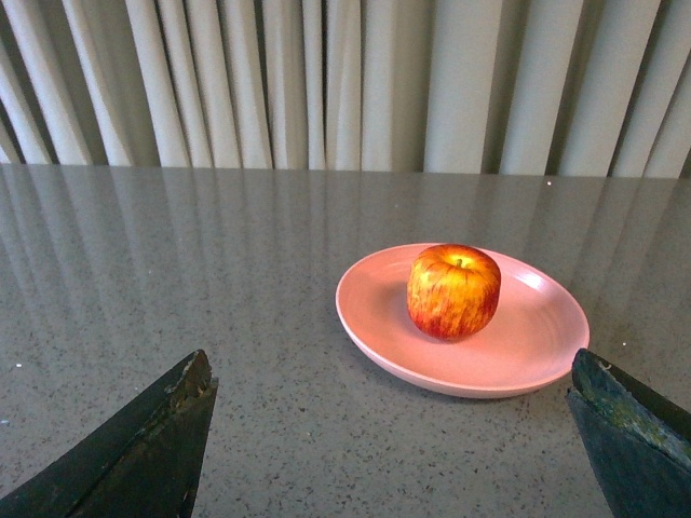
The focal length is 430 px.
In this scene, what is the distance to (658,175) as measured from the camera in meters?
0.71

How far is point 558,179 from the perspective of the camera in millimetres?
706

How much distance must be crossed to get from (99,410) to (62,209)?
0.41 metres

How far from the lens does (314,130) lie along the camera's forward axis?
0.70 m

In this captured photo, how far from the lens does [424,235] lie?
1.695 ft

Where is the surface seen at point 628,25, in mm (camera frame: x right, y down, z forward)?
(395, -334, 594)

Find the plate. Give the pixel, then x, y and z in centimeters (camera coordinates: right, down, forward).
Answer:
[533, 352], at (14.2, 6.6, 32.4)

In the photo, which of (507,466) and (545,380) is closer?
(507,466)

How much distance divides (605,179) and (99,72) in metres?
0.82

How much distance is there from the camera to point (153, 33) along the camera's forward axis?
0.62 metres

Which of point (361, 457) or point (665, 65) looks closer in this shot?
point (361, 457)

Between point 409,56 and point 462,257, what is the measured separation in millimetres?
449

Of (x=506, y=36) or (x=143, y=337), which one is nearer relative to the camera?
(x=143, y=337)

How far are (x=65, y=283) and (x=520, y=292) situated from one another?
43.2 centimetres

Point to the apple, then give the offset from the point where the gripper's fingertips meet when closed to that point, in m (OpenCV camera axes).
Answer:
[452,290], offset (0.066, -0.004, 0.197)

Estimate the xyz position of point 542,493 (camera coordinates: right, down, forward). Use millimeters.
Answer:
(106, 123, 230)

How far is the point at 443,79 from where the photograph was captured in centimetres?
65.2

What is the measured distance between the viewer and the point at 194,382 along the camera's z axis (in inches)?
3.43

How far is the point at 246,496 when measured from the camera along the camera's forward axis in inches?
8.95
